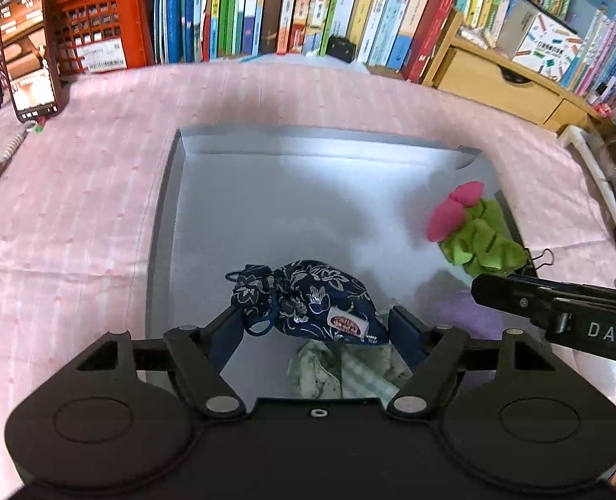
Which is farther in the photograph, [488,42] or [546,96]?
[546,96]

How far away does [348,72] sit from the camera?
36.2 centimetres

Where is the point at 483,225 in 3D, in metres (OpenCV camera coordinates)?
(0.135, -0.018, 0.220)

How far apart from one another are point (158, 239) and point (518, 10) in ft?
1.734

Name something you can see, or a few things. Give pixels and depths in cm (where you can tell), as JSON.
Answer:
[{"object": "navy floral pouch", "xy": [307, 299], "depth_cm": 14.5}, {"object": "red crate", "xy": [102, 29], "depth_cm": 24.5}, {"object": "pale green checked cloth", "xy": [345, 371]}, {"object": "smartphone", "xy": [29, 54]}, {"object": "grey tray", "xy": [166, 239], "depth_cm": 21.0}]

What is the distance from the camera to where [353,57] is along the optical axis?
0.381m

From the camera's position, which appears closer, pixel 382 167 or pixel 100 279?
pixel 100 279

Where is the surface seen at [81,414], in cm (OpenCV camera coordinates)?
(-4.8, 3.5, 4.8)

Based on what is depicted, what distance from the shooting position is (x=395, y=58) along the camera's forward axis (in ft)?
1.261

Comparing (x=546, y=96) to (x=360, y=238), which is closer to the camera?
(x=360, y=238)

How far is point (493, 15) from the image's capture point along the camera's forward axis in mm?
315

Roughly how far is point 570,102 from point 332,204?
1.600 ft

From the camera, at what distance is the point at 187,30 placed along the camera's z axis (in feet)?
0.962

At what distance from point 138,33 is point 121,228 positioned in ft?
0.783

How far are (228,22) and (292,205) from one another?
0.262 meters

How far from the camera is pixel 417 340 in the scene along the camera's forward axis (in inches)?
4.21

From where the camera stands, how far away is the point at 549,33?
0.273m

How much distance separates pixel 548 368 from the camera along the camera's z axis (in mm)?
63
